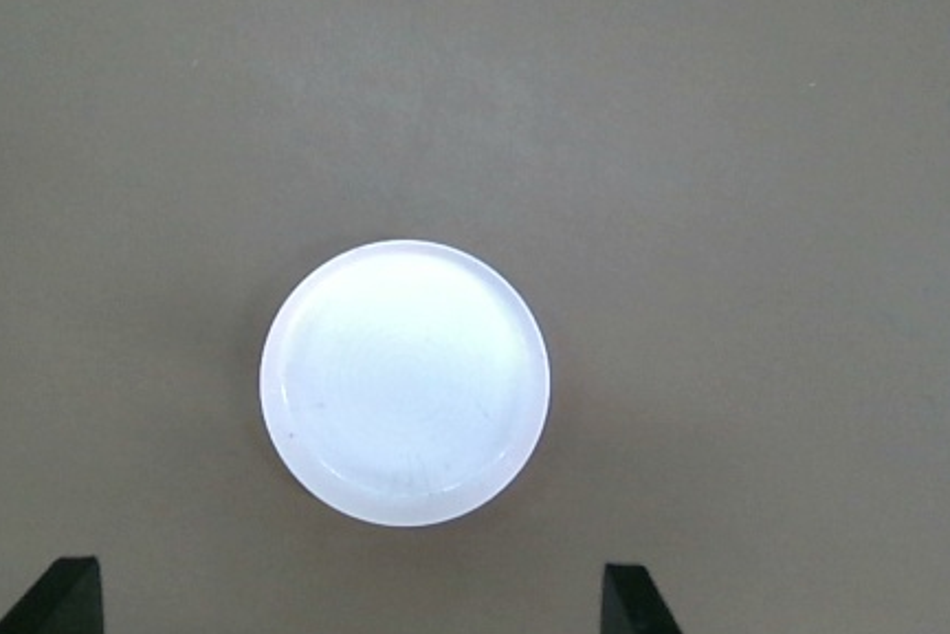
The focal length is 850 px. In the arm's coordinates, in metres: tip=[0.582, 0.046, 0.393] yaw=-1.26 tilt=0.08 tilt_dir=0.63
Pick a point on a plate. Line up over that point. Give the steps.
Plate: pixel (403, 368)
Going straight down, the gripper lands at: (409, 339)
Gap right in the image ≈ -0.004 m
Gap up in the image ≈ -0.020 m
Image right, in the arm's axes = (cos(yaw), sin(yaw)) = (cos(-1.26), sin(-1.26)) = (0.306, -0.952)
Image up, in the arm's axes = (-sin(yaw), cos(yaw)) = (0.952, 0.306)
Move = gap right × image right + gap up × image up = -0.004 × (0.306, -0.952) + (-0.020) × (0.952, 0.306) = (-0.020, -0.002) m
Target = tip + move = (0.582, 0.046) + (-0.020, -0.002) = (0.562, 0.044) m
Distance to move = √((-0.020)² + (-0.002)²) = 0.02010 m
Lined up before the move (within 0.02 m)? 0.02010 ≥ 0.02, so no
